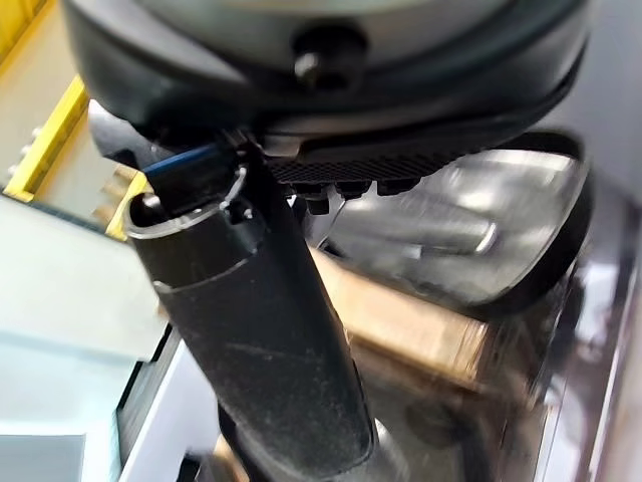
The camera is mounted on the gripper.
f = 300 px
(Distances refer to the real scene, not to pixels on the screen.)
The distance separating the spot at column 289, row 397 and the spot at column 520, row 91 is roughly 73 millimetres.
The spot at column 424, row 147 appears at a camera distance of 60 millimetres.
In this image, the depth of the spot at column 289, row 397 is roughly 65 millimetres.
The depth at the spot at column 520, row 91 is 52 millimetres.
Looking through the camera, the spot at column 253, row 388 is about 63 millimetres away.
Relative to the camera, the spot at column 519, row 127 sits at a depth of 57 millimetres.
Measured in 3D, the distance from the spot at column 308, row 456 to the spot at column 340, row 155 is 71 millimetres.
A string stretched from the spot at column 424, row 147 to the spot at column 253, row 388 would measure 60 millimetres.
